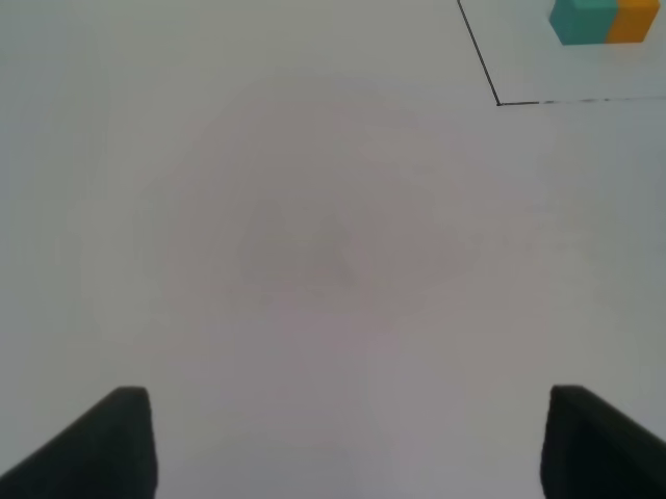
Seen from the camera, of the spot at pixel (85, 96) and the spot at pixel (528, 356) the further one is the spot at pixel (85, 96).
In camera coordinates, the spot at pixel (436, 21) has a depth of 22 inches.
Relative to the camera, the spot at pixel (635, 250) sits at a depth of 17 inches.
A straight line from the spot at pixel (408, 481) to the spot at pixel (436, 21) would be 16 inches long.
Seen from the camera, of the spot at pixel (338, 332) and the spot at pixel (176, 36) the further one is the spot at pixel (176, 36).
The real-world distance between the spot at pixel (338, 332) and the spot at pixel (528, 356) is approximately 4 inches.
